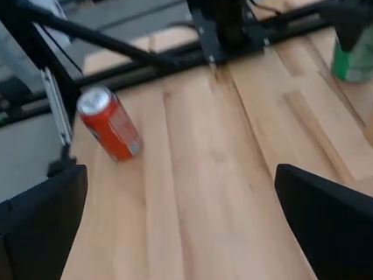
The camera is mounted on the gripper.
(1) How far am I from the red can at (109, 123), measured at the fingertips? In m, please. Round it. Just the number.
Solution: 0.32
